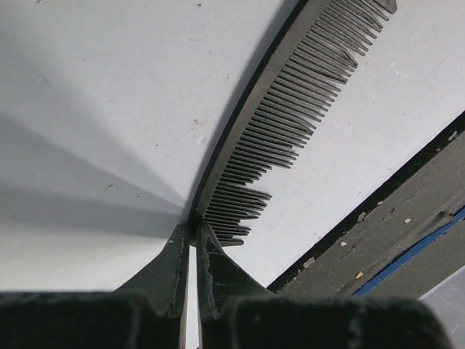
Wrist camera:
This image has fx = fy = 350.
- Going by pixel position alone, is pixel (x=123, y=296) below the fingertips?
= yes
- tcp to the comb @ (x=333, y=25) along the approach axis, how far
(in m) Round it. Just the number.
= 0.03
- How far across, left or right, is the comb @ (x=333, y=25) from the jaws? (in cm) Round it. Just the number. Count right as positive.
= 5
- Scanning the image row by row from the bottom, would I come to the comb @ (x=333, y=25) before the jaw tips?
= no
